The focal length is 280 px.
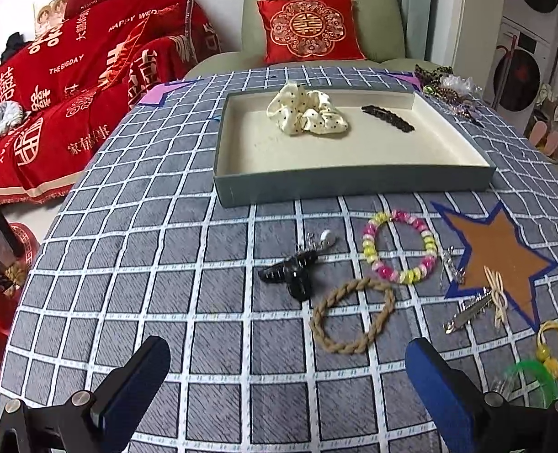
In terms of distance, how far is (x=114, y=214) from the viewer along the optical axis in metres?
0.261

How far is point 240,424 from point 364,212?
0.192 metres

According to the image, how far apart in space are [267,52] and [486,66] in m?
1.098

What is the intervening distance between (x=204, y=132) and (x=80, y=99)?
1.129 meters

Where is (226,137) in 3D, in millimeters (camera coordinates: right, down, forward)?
(-60, -104, 311)

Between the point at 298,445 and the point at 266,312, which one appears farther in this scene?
the point at 266,312

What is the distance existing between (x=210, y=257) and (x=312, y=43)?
43.24 inches

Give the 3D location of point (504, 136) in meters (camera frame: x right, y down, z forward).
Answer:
(0.405, -0.179, 0.373)

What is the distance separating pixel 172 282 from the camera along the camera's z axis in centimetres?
20.2

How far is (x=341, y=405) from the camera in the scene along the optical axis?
136 millimetres

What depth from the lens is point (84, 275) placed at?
0.688ft

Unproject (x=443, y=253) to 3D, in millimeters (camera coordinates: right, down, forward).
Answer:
(136, 20, 205)

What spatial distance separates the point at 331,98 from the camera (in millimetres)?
385

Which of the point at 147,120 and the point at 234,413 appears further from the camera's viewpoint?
the point at 147,120

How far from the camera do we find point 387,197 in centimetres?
25.1

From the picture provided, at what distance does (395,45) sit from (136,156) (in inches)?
51.43

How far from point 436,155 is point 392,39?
1.166 meters

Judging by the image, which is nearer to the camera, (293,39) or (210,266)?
(210,266)

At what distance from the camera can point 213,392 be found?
0.474ft

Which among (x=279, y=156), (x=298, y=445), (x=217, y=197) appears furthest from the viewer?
(x=279, y=156)

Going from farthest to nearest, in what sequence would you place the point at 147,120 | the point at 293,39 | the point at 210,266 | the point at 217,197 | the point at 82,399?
the point at 293,39, the point at 147,120, the point at 217,197, the point at 210,266, the point at 82,399

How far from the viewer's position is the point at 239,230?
0.230 metres

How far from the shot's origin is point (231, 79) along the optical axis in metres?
0.536
